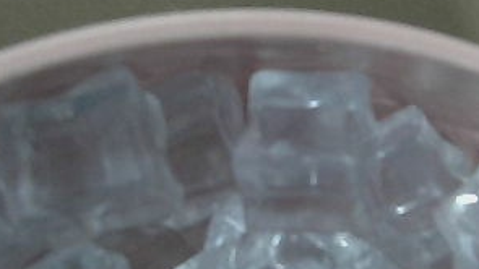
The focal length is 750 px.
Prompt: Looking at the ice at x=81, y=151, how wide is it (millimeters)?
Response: 26 millimeters

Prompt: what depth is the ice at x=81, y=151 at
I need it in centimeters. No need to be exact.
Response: 12 centimeters

